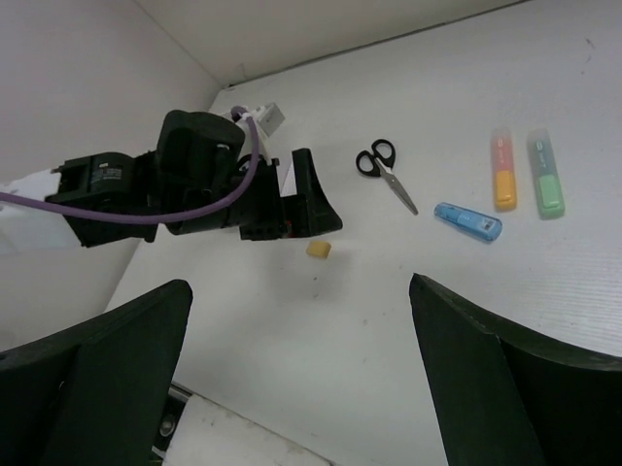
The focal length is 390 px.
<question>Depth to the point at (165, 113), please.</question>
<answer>The photo places the point at (165, 113) at a depth of 0.963m.</answer>
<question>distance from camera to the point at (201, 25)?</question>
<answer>The distance from the camera to the point at (201, 25) is 0.898m.</answer>
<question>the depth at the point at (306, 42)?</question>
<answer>The photo places the point at (306, 42) at a depth of 0.842m.</answer>
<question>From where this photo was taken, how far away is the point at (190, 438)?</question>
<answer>The distance from the camera to the point at (190, 438) is 0.540m.</answer>
